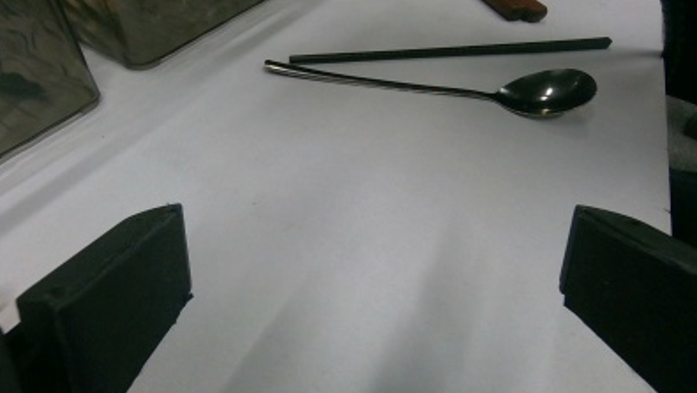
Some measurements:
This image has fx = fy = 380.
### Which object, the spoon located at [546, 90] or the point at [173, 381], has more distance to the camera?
The spoon located at [546, 90].

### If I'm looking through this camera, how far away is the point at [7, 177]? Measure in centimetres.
15.1 centimetres.

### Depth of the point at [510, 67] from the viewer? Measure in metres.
0.251 metres.

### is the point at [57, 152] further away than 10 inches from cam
No.

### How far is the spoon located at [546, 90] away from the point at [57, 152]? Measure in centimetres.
24.5 centimetres.

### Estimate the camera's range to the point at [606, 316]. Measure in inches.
2.7 inches.

